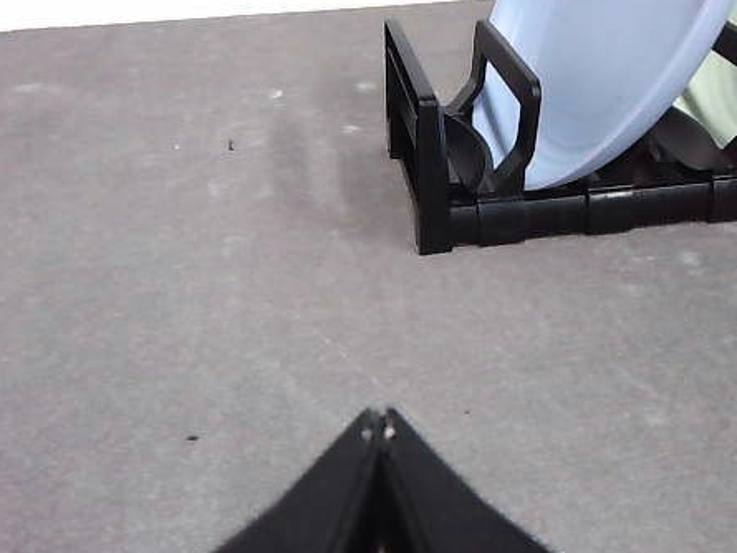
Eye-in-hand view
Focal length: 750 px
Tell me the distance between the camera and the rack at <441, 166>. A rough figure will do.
approximately 0.35 m
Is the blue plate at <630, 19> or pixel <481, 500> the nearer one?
pixel <481, 500>
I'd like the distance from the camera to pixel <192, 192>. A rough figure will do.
approximately 0.42 m
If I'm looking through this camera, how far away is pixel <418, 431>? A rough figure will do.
approximately 0.27 m
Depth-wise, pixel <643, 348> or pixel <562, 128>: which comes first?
pixel <643, 348>
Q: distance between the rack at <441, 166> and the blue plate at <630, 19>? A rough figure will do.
approximately 0.12 m
